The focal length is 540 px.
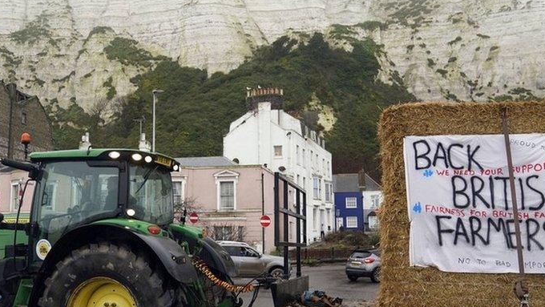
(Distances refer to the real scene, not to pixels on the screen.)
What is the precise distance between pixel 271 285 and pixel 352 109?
70.3m

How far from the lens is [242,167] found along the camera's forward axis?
3436cm

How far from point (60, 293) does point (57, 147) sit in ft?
193

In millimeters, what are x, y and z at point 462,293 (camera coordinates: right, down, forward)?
(1907, 1404, 5297)

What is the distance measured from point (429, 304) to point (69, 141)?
263ft

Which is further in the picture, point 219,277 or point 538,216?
point 219,277

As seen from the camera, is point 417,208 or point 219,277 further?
point 219,277

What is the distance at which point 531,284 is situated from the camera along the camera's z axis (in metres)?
5.15

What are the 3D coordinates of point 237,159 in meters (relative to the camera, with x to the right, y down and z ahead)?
(-2.84, 0.47, 43.81)

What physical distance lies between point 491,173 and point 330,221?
1844 inches

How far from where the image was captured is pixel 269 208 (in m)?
34.3

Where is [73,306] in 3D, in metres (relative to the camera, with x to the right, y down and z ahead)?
(-2.12, 1.63, 5.68)

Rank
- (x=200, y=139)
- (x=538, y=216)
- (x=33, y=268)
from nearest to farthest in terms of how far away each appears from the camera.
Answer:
(x=538, y=216) < (x=33, y=268) < (x=200, y=139)

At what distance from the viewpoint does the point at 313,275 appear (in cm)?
2357

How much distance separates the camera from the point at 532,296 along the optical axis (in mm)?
5126

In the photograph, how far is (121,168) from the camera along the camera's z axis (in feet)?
20.5

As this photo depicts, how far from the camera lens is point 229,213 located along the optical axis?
3399 centimetres

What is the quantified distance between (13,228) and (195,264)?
2283 millimetres

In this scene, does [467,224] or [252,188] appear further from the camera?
[252,188]

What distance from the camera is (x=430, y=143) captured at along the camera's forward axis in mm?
5643

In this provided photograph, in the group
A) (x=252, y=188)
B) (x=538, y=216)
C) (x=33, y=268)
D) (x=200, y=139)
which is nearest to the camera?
(x=538, y=216)

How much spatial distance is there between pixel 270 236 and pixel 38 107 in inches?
1023

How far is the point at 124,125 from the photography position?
78.6 metres
